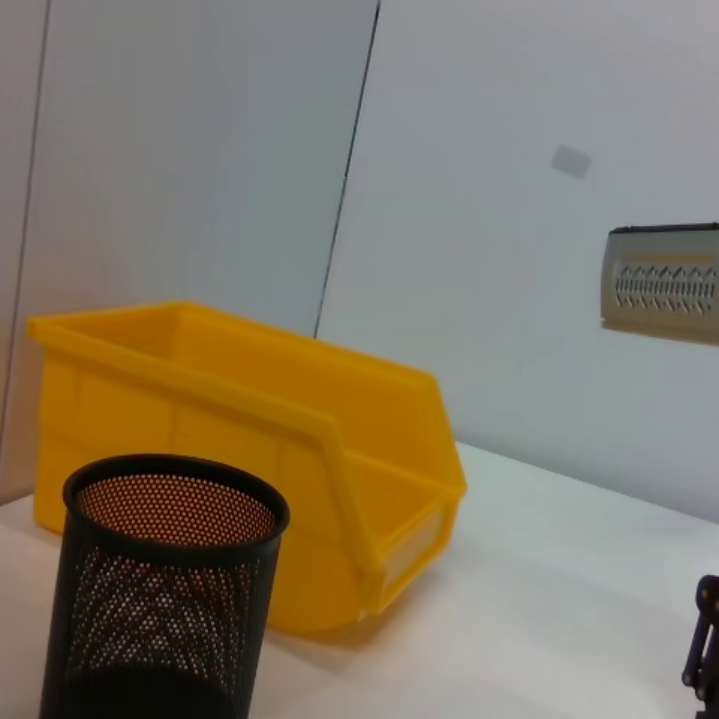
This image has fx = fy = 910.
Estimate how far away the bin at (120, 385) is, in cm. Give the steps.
Physical size: about 23.5 cm
Edge pixels: (40, 406), (450, 531)
Apparent size = sqrt((450 - 40)^2 + (531 - 406)^2) = 429 px
Depth = focal length * physical size / apparent size = 910 * 23.5 / 429 = 49.8 cm
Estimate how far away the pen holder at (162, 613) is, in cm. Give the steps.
Physical size: about 7.4 cm
Edge pixels: (57, 581), (267, 604)
Apparent size = sqrt((267 - 57)^2 + (604 - 581)^2) = 211 px
Depth = focal length * physical size / apparent size = 910 * 7.4 / 211 = 31.9 cm
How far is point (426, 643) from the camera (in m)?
0.48
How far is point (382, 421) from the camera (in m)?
0.54
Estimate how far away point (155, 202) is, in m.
0.59
